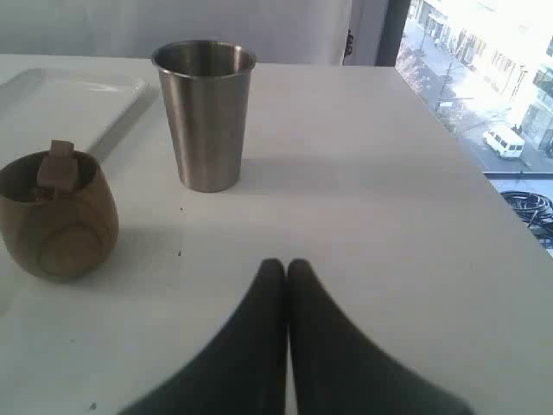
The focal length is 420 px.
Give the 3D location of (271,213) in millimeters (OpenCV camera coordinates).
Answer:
(-4, 25, 404)

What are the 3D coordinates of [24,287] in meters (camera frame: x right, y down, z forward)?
(-0.182, 0.072, 0.312)

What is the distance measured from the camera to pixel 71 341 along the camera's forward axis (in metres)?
0.279

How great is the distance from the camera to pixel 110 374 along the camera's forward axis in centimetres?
26.3

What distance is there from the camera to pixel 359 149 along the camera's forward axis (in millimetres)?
524

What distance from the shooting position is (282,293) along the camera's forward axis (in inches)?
3.87

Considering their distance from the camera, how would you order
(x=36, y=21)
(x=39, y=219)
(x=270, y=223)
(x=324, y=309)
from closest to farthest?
(x=324, y=309) → (x=39, y=219) → (x=270, y=223) → (x=36, y=21)

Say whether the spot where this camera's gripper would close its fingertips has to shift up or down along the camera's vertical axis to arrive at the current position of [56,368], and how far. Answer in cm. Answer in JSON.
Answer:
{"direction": "down", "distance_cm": 7.7}

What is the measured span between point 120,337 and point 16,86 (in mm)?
446

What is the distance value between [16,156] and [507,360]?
18.70 inches

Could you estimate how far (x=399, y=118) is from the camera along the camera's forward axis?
60.9cm

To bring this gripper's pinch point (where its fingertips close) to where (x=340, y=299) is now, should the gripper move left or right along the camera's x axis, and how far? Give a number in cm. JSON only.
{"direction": "right", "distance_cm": 4.8}

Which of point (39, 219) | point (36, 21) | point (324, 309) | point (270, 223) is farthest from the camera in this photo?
point (36, 21)

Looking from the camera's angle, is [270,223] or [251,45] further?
[251,45]

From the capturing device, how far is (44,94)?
568 millimetres

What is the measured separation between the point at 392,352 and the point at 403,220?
6.00 inches

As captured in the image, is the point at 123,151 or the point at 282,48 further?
the point at 282,48

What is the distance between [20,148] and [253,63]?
0.900ft

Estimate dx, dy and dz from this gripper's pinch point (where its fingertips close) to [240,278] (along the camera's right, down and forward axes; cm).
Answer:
(-2.9, 3.8, 21.5)

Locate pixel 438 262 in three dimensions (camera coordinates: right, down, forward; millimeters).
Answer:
(140, 64, 367)

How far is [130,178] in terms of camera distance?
43.4 centimetres

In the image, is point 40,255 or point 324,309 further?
point 40,255

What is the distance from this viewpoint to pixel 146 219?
38.5 cm

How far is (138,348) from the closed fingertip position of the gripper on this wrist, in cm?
19.6

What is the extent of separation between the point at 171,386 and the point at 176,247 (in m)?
0.302

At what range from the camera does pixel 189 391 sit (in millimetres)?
62

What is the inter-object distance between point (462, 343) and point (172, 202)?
10.64 inches
